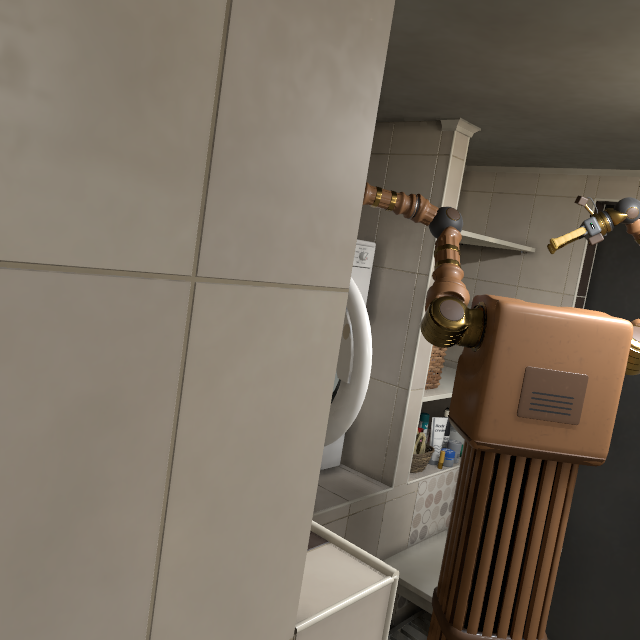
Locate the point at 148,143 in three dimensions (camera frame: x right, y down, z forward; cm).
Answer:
(-12.6, -12.9, 43.8)

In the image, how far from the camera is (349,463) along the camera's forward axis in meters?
2.264

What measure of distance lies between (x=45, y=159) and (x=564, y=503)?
1.405m

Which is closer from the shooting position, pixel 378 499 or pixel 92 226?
pixel 92 226

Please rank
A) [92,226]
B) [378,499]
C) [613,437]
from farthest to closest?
[613,437] > [378,499] > [92,226]

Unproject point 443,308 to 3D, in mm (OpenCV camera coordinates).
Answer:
(297, -28, 1438)

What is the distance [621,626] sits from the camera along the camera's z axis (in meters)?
2.486

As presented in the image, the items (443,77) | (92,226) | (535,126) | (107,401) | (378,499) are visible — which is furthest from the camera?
(378,499)

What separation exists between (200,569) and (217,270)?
282mm

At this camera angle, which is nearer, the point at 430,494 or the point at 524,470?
the point at 524,470

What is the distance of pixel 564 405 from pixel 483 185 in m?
1.649

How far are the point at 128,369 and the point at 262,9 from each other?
0.310 meters

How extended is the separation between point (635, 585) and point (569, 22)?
2279 mm

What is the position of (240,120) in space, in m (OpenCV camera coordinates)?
(-0.066, -0.165, 0.493)

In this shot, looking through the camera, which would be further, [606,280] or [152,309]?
[606,280]

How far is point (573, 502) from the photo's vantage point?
2623mm

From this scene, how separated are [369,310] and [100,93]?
6.029ft

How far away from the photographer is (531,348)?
135.7 centimetres

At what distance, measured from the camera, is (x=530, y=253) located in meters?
2.632

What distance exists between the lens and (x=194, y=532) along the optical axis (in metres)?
0.545

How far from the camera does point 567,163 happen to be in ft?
7.903

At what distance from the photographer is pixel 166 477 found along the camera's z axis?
51.1 cm

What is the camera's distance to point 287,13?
0.507m
